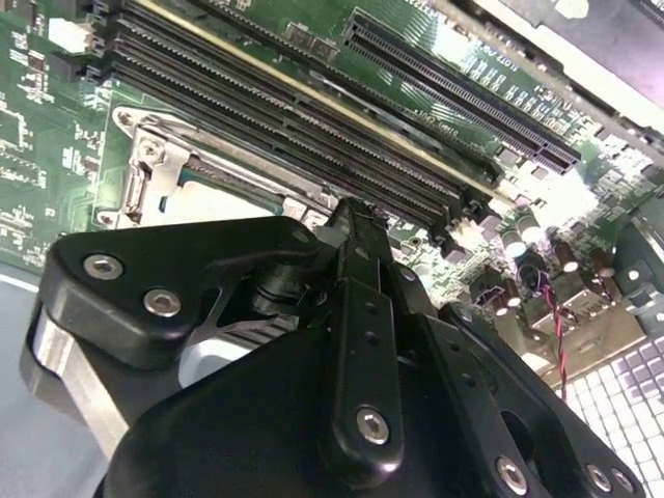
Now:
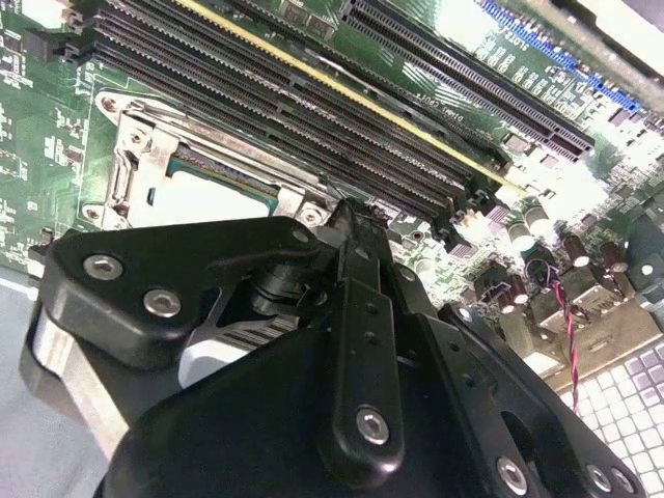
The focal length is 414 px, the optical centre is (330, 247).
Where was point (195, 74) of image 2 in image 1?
[206, 91]
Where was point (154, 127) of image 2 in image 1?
[166, 140]
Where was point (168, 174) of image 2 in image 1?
[179, 184]
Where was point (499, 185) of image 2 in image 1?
[491, 197]
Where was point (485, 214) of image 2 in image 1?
[478, 223]
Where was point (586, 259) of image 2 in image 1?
[575, 265]
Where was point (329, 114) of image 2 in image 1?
[331, 129]
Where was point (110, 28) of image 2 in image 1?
[128, 50]
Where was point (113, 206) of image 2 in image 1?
[127, 213]
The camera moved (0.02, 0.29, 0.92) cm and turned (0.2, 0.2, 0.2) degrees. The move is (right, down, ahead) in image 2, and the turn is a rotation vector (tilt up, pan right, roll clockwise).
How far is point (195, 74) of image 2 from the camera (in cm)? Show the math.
Same point in image 1: (206, 91)
Lens distortion: small
Without the rotation = (206, 91) rotated by (-0.2, -0.2, -0.2) degrees = (204, 93)
Parallax in y = 93 − 74 = 19 px
Pixels from centre = 93 − 247 = -154 px
Depth = (focal length × move down − pixels from centre × move ahead) ÷ parallax = (414 × 0.29 − (-154) × 0.92) ÷ 19 = (120.06 − (-141.68)) ÷ 19 = 261.74 ÷ 19 = 13.8 cm
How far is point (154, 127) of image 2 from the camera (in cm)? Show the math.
Same point in image 1: (166, 140)
Lens distortion: small
Without the rotation = (166, 140) rotated by (-0.2, -0.2, -0.2) degrees = (164, 142)
Parallax in y = 142 − 127 = 15 px
Pixels from centre = 142 − 247 = -105 px
Depth = (focal length × move down − pixels from centre × move ahead) ÷ parallax = (414 × 0.29 − (-105) × 0.92) ÷ 15 = (120.06 − (-96.6)) ÷ 15 = 216.66 ÷ 15 = 14.4 cm
